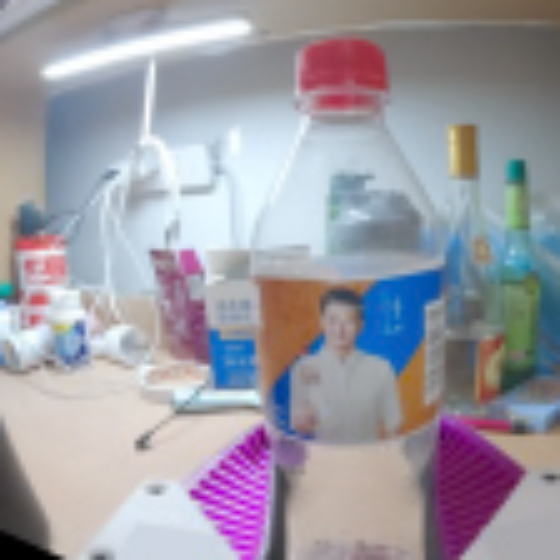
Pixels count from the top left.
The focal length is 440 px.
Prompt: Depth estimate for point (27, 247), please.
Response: Roughly 0.669 meters

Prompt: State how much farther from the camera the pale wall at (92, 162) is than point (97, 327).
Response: Roughly 0.144 meters

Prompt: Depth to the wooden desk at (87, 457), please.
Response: Roughly 0.347 meters

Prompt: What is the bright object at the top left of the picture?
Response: It is a long tube-shaped light that is switched on.

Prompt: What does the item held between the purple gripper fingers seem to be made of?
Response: It seems to be made of clear plastic.

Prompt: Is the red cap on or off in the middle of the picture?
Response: On, closed

